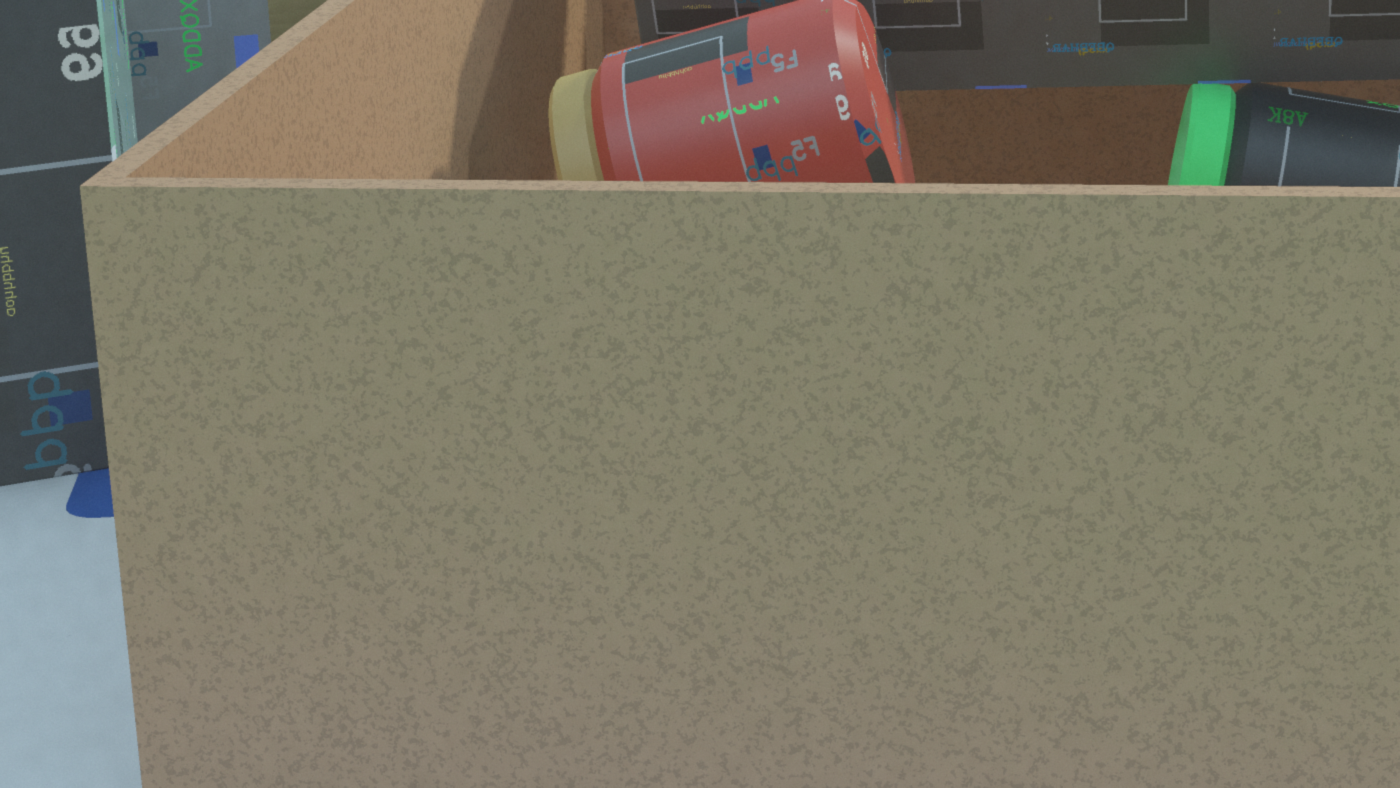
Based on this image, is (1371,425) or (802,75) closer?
(1371,425)

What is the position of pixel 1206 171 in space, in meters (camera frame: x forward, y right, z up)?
(1.039, 0.172, 0.076)

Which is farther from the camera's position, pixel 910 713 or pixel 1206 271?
pixel 910 713

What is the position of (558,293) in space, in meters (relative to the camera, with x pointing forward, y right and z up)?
(0.706, -0.033, 0.023)

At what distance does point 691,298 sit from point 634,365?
0.071 feet

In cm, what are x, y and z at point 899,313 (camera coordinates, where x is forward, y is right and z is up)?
(69.4, 4.5, 1.8)

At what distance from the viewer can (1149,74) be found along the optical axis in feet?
3.477

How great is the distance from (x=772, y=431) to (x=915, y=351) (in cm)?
3.9

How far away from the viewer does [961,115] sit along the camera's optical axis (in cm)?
128.3

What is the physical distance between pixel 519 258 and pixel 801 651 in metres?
0.115

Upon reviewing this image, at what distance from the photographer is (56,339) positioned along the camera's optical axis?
1011mm

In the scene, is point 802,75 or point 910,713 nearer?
point 910,713

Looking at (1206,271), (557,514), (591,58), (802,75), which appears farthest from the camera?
(591,58)

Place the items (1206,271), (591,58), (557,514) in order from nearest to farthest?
(1206,271), (557,514), (591,58)

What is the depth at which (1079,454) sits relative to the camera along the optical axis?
0.698 meters

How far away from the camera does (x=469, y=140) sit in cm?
106.1

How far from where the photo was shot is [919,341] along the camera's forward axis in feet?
2.282

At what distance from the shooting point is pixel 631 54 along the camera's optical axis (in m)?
1.006

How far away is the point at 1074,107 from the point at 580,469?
0.601 metres

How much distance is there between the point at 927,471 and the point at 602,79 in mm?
328

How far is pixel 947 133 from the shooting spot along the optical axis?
1.287m

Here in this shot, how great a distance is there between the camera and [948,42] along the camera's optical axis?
1.061 meters

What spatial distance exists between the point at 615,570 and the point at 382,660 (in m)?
0.064
